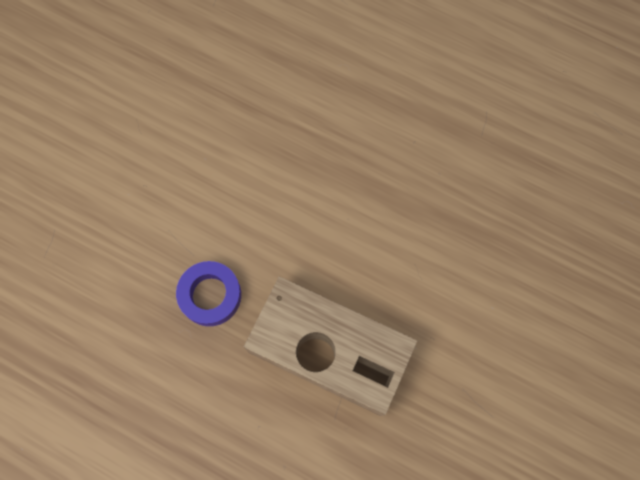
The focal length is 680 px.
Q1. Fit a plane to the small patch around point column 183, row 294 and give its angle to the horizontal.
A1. 0°

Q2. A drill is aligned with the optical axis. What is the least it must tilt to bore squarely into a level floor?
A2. 16°

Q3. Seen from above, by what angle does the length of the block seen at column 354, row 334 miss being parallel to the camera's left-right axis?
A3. 25°

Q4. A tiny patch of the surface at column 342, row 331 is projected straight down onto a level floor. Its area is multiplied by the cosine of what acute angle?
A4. 0°

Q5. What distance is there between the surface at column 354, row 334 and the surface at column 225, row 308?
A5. 0.117 m

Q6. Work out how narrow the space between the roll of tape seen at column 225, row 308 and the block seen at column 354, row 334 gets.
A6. 0.026 m

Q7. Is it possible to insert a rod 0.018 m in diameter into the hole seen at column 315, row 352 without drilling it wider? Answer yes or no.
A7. yes

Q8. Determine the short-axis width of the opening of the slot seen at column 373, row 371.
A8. 0.014 m

